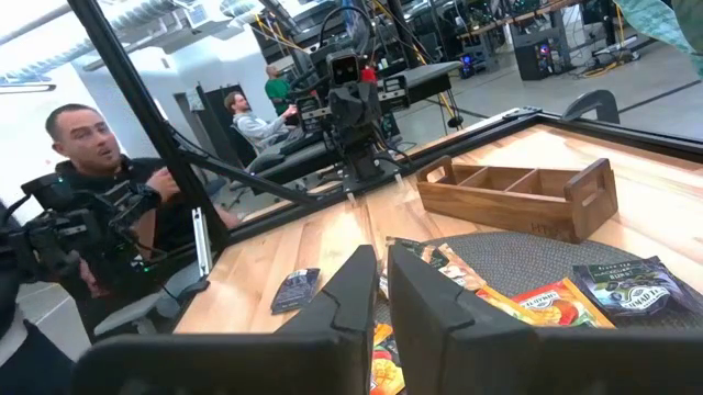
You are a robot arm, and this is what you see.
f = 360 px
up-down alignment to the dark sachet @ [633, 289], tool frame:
Down 10.5 cm
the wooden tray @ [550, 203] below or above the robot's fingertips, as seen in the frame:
Above
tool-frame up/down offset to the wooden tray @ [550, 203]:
Down 7.6 cm
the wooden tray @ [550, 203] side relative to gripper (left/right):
Right
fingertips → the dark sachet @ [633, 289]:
27.2 cm
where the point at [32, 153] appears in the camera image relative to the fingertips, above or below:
Above
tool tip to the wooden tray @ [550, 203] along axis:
24.5 cm
